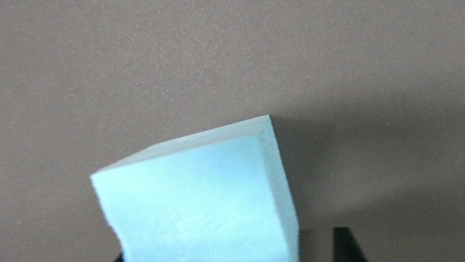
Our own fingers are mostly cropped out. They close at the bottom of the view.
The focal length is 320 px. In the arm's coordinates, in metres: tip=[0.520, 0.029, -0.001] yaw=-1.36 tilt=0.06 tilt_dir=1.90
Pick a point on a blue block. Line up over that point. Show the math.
Blue block: pixel (197, 206)
Where the gripper would land: (247, 251)
Error right in the picture ≈ -0.008 m
Error up in the picture ≈ 0.043 m
Picture right, in the arm's axes = (cos(yaw), sin(yaw)) = (cos(-1.36), sin(-1.36)) = (0.209, -0.978)
Picture up, in the arm's axes = (-sin(yaw), cos(yaw)) = (0.978, 0.209)
Move = error right × picture right + error up × picture up = -0.008 × (0.209, -0.978) + 0.043 × (0.978, 0.209) = (0.040, 0.017) m
Goal = tip + move = (0.520, 0.029) + (0.040, 0.017) = (0.560, 0.046) m
Distance to move = √(0.040² + 0.017²) = 0.043 m
Lined up before moving (within 0.02 m)? 0.043 ≥ 0.02, so no
